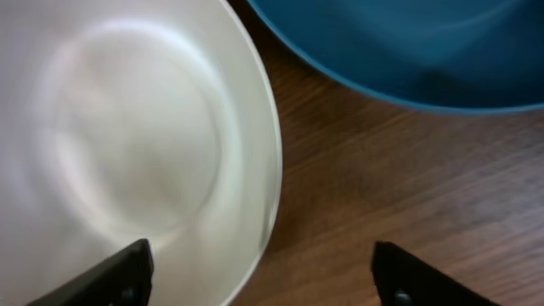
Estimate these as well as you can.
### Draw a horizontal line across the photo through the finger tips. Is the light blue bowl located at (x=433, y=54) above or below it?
above

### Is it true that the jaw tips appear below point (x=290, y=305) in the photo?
no

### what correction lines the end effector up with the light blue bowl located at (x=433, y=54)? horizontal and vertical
right by 8.3cm / up by 5.8cm

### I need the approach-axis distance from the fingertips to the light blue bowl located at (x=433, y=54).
7.6cm

